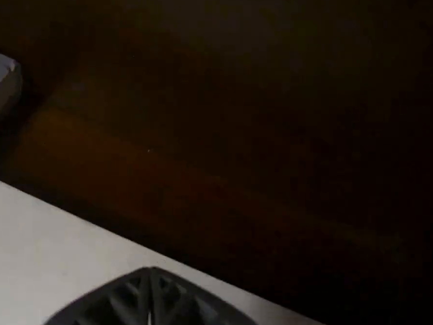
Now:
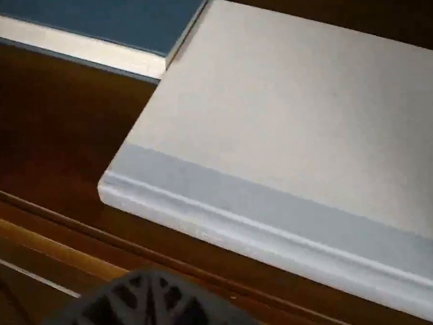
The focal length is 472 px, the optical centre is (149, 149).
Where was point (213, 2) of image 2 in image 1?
out of view
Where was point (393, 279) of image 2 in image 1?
out of view
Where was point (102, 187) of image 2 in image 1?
out of view
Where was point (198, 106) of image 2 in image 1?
out of view
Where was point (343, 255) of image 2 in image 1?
out of view
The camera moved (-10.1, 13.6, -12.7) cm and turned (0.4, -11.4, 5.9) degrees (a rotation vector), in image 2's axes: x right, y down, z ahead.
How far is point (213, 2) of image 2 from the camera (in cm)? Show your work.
In image 1: out of view, so can't triangulate
Depth by eye: about 37.2 cm
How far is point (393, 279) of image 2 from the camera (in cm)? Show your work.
In image 1: out of view, so can't triangulate
Depth by eye: about 22.9 cm
